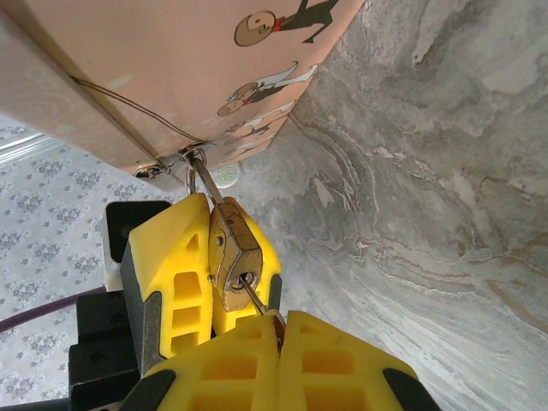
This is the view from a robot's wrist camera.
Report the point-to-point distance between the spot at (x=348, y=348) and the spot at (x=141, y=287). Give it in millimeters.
The distance is about 78 mm.
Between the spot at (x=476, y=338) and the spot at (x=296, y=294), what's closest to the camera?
The spot at (x=476, y=338) is closer to the camera.
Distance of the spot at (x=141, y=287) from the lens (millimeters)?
Looks like 118 mm.
